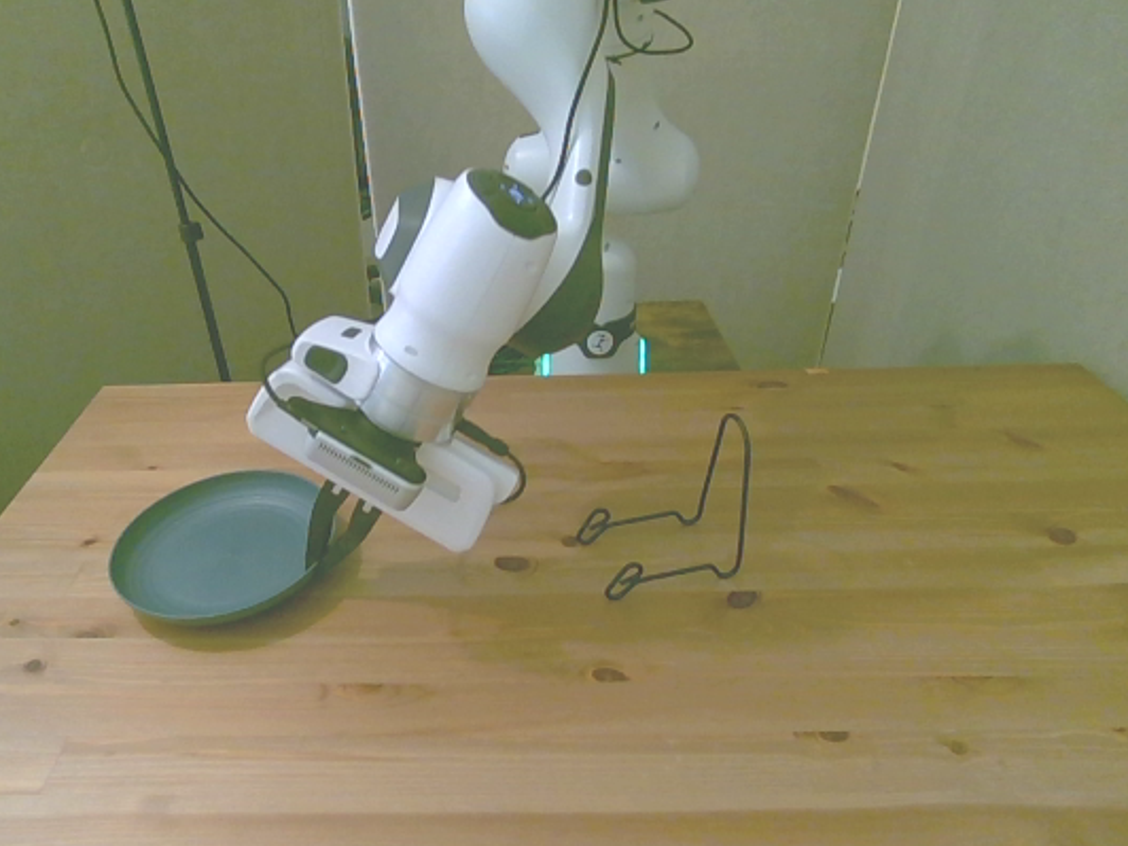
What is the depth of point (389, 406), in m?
0.568
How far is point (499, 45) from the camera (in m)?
0.669
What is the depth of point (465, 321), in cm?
53.5
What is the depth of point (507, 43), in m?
0.662
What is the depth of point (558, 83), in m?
0.666
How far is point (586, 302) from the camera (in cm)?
63.2
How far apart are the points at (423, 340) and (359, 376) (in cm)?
5.5
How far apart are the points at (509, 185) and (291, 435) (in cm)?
24.2
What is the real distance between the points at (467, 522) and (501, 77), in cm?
37.6
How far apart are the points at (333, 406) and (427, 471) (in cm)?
8.3
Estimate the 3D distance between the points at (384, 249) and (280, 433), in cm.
15.8
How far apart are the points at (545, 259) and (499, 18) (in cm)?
24.2
